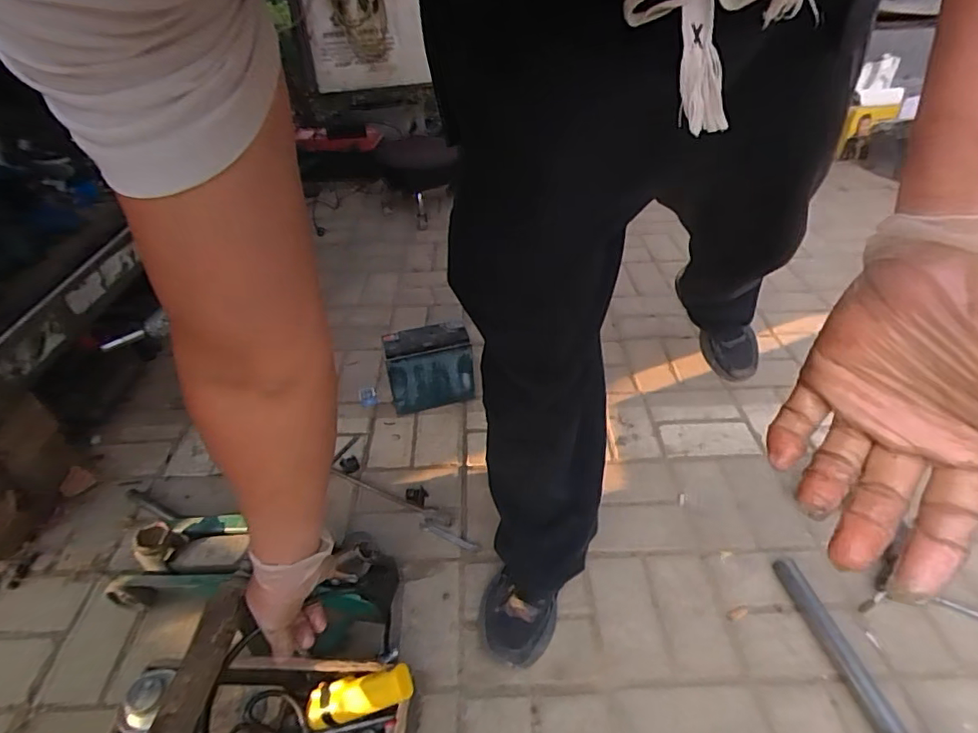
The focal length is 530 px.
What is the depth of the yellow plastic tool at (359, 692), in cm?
63.5
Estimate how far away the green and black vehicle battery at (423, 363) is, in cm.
110.3
